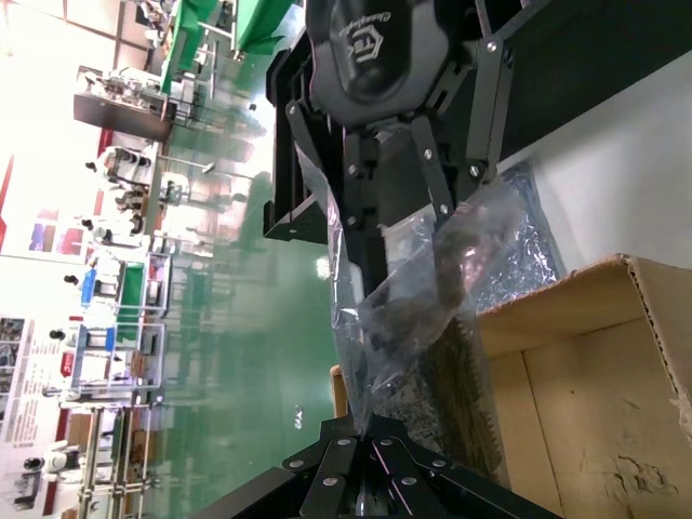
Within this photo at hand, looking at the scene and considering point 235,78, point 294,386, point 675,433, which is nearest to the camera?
point 675,433

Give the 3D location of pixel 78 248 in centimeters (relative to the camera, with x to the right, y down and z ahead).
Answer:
(-419.2, -14.7, 665.8)

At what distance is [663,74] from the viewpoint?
36.2 centimetres

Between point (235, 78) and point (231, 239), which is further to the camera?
point (235, 78)

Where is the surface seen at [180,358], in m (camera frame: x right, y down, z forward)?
(-2.127, 1.317, 5.511)

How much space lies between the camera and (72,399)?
563.9cm

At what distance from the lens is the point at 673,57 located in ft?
1.16

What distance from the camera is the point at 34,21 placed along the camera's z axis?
661.6 centimetres

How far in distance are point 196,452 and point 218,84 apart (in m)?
4.51

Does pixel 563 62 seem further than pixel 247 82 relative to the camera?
No

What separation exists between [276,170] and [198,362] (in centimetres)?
448.5

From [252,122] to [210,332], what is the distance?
221.3 centimetres

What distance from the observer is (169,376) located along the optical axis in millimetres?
5842

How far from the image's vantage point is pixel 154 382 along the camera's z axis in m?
6.05

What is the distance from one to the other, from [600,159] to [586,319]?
16.2cm

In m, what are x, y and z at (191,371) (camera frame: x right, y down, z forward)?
(-1.751, 1.319, 4.894)

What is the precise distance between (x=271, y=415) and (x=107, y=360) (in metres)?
4.12

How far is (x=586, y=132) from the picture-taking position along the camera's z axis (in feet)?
1.35

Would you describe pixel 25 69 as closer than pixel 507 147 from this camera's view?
No

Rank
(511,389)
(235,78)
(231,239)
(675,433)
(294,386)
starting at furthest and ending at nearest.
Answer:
(235,78) → (231,239) → (294,386) → (511,389) → (675,433)

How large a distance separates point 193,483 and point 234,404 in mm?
1320

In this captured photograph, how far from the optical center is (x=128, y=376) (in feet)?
19.70

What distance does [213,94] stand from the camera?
18.968ft
